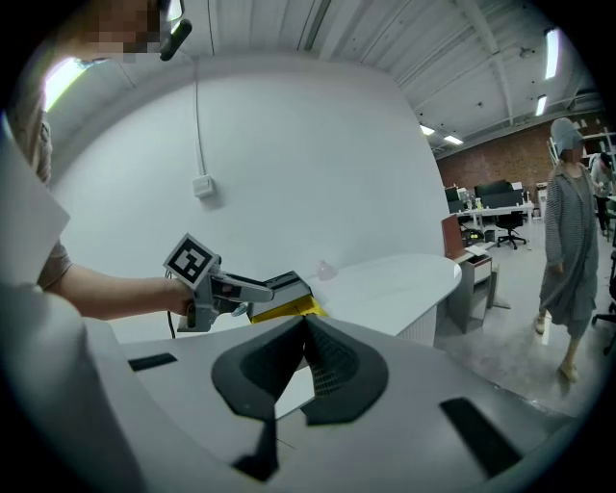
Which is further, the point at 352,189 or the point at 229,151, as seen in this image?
the point at 352,189

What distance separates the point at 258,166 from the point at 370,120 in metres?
0.941

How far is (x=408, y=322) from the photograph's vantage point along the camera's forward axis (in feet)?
0.846

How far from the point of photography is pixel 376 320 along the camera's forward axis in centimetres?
30.4

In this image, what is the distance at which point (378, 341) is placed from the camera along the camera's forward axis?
2.59 inches

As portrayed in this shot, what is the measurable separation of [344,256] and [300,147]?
0.658 meters

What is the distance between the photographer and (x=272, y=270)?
0.687 metres

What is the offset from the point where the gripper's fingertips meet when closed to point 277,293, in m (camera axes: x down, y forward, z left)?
(0.125, 0.400, 0.110)

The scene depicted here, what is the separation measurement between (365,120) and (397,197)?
2.087 ft

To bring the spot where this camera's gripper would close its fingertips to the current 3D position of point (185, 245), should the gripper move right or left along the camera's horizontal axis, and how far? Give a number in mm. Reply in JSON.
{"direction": "left", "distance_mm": 183}

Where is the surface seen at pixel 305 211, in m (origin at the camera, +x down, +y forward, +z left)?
(-0.170, 0.733, 0.022)

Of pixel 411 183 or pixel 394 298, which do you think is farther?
pixel 411 183

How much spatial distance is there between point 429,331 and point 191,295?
70.4cm

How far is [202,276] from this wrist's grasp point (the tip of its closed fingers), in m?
0.173

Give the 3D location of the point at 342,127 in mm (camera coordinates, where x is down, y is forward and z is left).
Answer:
(-775, 800, -213)

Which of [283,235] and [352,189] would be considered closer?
[283,235]

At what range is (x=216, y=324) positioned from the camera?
48.1cm

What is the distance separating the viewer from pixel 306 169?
2.403 feet

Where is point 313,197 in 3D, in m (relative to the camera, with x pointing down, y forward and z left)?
(-0.245, 0.745, -0.018)

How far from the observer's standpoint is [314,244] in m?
0.748

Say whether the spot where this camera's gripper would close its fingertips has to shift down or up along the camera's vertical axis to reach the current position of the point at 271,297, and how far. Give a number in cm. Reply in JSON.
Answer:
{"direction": "down", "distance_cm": 4.2}

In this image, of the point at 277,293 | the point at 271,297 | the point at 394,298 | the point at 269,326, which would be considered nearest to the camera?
the point at 269,326

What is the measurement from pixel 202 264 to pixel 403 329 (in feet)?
1.291

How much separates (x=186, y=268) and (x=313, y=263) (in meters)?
0.609

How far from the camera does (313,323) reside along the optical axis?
0.300ft

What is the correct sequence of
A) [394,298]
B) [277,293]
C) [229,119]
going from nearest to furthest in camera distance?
[394,298] < [277,293] < [229,119]

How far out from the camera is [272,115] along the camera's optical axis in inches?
26.29
